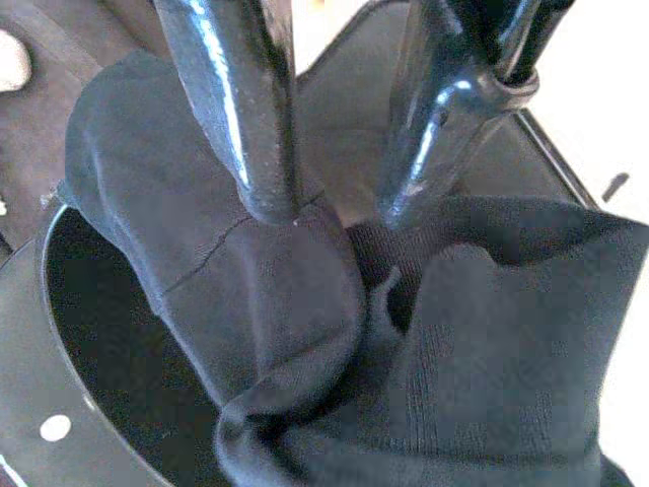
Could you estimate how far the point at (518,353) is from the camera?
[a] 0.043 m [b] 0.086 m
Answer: b
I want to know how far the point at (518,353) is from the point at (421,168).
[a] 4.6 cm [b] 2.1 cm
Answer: a
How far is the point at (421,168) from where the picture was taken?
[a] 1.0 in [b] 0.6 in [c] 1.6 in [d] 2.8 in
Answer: d
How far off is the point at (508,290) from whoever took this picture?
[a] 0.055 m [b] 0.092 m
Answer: b
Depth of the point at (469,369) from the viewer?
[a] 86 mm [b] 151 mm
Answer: a
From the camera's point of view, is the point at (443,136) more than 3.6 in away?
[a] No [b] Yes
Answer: a
